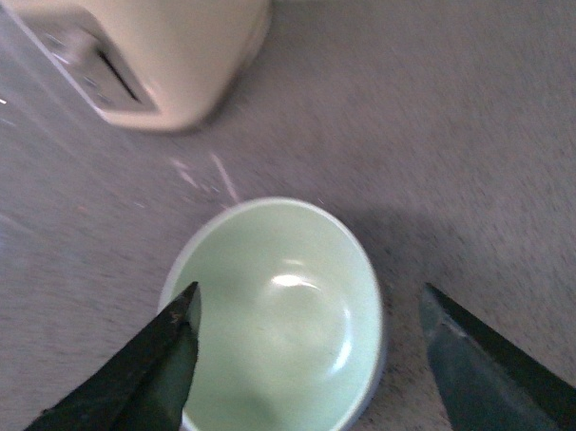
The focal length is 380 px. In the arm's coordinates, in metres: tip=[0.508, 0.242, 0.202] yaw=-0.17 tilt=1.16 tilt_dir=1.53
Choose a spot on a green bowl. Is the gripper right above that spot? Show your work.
Green bowl: at (292, 357)
Spot straight below the gripper: (357, 397)
Error right in the picture ~ -0.041 m
Error up in the picture ~ 0.025 m
Picture right, in the arm's axes = (cos(yaw), sin(yaw)) = (cos(-0.17), sin(-0.17)) = (0.986, -0.169)
Picture up, in the arm's axes = (-sin(yaw), cos(yaw)) = (0.169, 0.986)
Move = error right * picture right + error up * picture up = -0.041 * (0.986, -0.169) + 0.025 * (0.169, 0.986) = (-0.036, 0.032) m
Target = tip + move = (0.508, 0.242) + (-0.036, 0.032) = (0.472, 0.274) m
Length of the move = sqrt((-0.036)**2 + 0.032**2) = 0.048 m
Lined up (within 0.02 m)? 0.048 >= 0.02, so no
